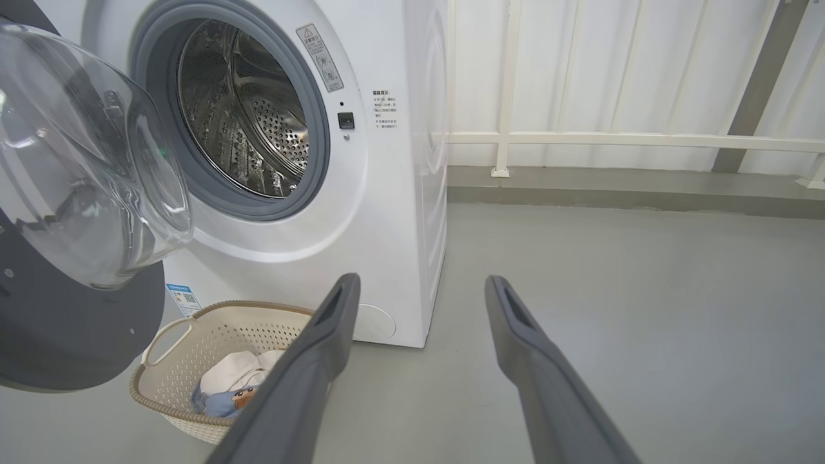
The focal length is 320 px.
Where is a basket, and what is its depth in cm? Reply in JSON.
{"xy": [236, 326], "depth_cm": 62.5}
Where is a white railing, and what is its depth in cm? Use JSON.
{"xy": [505, 137], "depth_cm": 113.9}
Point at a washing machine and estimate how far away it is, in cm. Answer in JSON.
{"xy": [336, 115], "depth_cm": 43.2}
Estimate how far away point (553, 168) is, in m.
1.274
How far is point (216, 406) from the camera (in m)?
0.487
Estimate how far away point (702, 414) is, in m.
0.474
